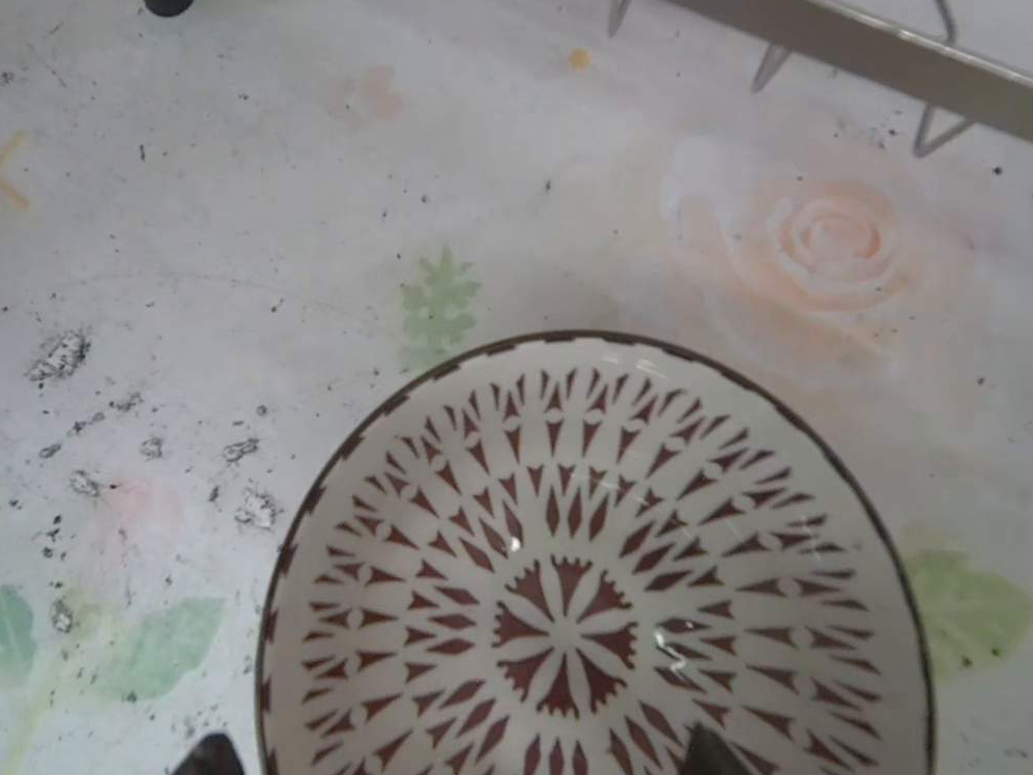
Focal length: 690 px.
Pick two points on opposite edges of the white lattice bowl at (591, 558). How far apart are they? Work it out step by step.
Physical size ≈ 11.5 cm
Edges: (260, 646), (921, 646)
Apparent size = 921 - 260 = 661 px
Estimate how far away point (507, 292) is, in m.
0.193
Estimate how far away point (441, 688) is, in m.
0.157
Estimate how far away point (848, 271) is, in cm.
19.0
